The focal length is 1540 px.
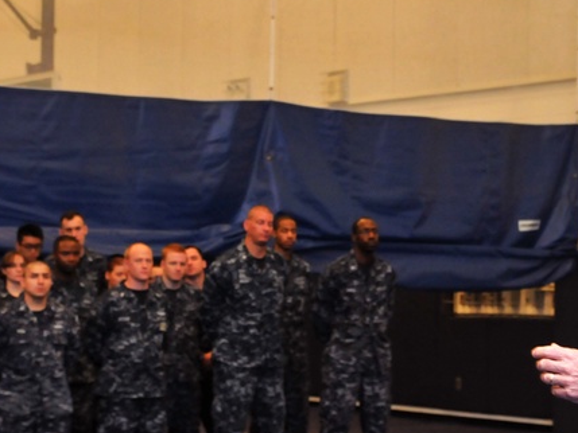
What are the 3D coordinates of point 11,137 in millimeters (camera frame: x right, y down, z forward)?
(-1735, -494, 9706)

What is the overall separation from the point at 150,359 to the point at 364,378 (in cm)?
127

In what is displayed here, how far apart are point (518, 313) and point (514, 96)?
2.86 meters

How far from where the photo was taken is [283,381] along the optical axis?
9341 millimetres

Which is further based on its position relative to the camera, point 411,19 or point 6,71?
point 411,19

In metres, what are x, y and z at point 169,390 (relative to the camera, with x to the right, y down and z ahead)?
(-0.74, 1.08, 9.61)

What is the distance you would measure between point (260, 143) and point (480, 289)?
223 centimetres

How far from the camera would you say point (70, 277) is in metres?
9.23

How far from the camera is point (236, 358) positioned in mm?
8770

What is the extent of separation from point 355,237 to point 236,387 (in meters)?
1.16

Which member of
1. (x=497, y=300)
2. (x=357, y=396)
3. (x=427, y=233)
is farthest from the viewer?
(x=497, y=300)

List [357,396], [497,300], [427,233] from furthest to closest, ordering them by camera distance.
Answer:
1. [497,300]
2. [427,233]
3. [357,396]

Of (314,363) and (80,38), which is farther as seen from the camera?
(314,363)

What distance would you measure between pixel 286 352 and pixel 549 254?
10.0ft

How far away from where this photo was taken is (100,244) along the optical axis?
32.5ft

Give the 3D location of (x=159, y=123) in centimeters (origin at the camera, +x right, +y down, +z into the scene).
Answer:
(-86, -62, 1029)

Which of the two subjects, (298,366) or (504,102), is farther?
(504,102)

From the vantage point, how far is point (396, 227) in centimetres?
1126

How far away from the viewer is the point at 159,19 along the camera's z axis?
408 inches

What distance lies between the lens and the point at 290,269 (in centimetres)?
995

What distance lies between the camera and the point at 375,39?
11516 millimetres

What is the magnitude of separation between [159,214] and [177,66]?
103 centimetres

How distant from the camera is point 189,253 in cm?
1009
